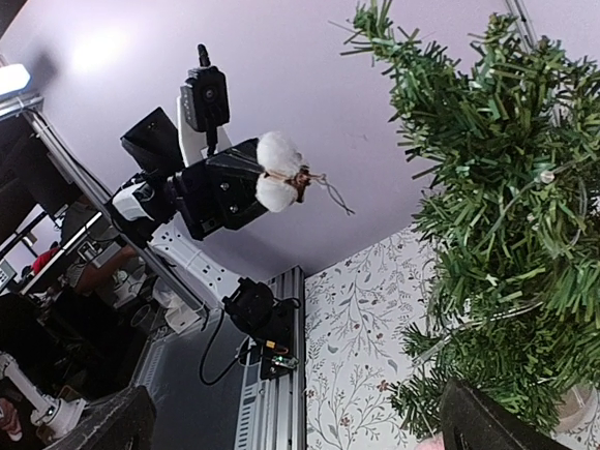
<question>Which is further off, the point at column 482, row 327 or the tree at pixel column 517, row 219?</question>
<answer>The point at column 482, row 327.</answer>
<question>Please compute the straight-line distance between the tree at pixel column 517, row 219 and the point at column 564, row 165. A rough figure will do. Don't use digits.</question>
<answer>Thirty-four millimetres.</answer>
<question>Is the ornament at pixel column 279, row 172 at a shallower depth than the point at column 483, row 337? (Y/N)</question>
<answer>N.</answer>
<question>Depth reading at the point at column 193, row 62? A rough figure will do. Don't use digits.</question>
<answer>Six hundred twenty-seven millimetres.</answer>
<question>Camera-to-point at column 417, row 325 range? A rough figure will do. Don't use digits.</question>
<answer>Five hundred thirty-two millimetres.</answer>
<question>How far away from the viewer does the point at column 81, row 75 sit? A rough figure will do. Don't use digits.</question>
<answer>Six hundred twenty millimetres.</answer>
